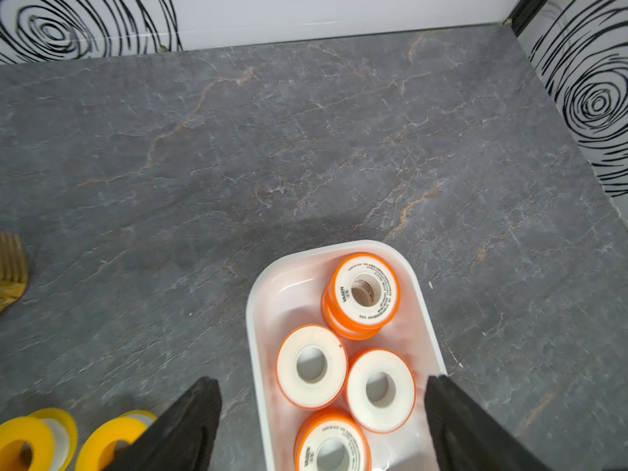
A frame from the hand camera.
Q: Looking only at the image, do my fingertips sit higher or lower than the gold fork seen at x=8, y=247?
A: Lower
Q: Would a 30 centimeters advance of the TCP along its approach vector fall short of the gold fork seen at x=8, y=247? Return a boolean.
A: False
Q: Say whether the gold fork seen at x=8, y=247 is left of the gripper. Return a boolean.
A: True
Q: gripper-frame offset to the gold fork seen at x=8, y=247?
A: Left by 30.7 centimeters, then down by 3.6 centimeters, then forward by 16.4 centimeters
